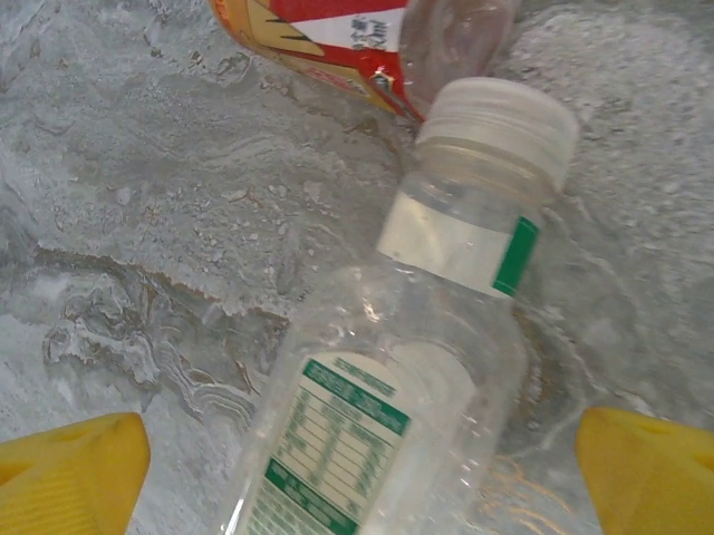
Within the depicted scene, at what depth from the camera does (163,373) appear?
0.686 feet

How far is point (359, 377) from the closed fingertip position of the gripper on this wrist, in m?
0.012

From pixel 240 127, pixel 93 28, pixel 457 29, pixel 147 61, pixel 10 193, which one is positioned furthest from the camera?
pixel 10 193

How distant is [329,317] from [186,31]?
0.203 meters

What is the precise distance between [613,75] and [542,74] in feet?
0.068

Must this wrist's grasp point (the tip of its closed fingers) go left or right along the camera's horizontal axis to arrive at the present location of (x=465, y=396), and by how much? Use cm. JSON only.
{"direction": "right", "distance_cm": 2.3}

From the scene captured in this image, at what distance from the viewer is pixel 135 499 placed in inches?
3.55

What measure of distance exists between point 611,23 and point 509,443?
5.34 inches

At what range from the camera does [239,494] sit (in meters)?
0.107

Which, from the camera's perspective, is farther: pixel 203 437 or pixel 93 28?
pixel 93 28

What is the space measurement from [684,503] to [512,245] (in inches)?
2.29

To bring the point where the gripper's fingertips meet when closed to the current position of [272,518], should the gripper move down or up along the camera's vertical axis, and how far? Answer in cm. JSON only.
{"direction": "down", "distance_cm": 2.3}

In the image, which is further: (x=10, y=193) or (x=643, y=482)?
(x=10, y=193)

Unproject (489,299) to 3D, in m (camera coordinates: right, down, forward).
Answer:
(0.032, 0.008, 0.106)

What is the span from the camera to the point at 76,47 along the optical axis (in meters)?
0.282

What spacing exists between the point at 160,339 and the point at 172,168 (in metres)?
0.087

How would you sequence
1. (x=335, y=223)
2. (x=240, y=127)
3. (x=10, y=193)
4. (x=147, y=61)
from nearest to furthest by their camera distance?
(x=335, y=223) < (x=240, y=127) < (x=147, y=61) < (x=10, y=193)

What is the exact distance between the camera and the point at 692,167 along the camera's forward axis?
122 millimetres

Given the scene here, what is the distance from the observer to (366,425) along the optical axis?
0.094 metres

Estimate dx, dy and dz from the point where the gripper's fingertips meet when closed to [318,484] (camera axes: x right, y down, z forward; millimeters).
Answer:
(-10, 13, 3)

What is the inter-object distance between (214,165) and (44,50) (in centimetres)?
20.4

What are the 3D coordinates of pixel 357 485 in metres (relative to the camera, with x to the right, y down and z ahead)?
(0.000, 0.046, 0.092)

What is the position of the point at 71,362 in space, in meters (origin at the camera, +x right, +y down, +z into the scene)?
(-0.162, 0.054, 0.244)

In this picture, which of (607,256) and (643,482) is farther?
(607,256)

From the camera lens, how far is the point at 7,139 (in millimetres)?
311

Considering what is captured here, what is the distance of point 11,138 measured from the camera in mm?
309

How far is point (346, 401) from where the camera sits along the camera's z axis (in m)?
0.097
